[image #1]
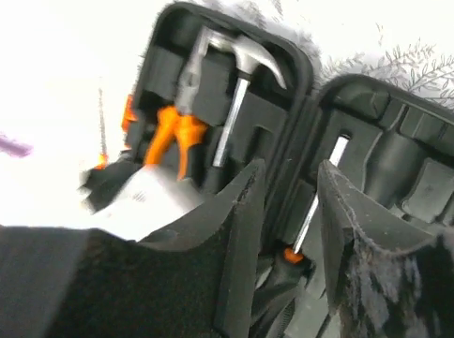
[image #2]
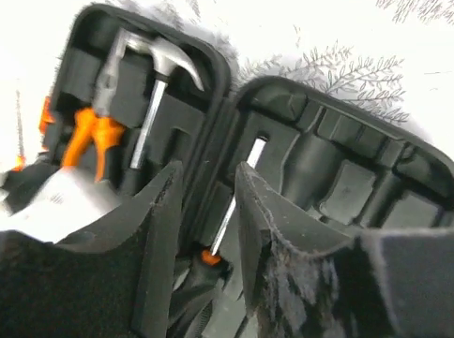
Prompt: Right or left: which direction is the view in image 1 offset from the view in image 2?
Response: Left

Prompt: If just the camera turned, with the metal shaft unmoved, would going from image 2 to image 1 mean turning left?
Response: Yes

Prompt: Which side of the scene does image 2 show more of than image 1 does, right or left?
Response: Right

